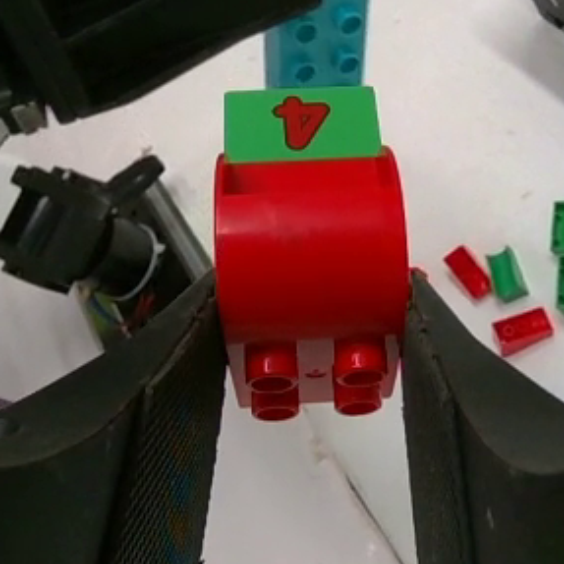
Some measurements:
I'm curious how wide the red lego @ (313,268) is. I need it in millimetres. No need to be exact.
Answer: about 32 mm
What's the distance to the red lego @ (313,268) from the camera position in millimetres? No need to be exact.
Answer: about 129 mm
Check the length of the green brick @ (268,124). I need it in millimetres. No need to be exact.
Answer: about 30 mm
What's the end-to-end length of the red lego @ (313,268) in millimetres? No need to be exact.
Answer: about 47 mm
